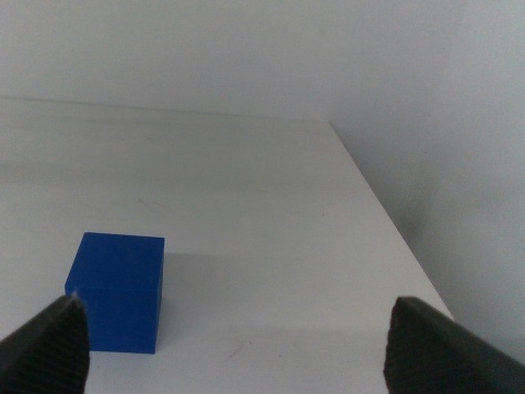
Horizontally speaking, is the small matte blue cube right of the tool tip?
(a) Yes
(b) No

b

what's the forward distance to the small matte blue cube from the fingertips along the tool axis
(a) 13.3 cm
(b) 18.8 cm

a

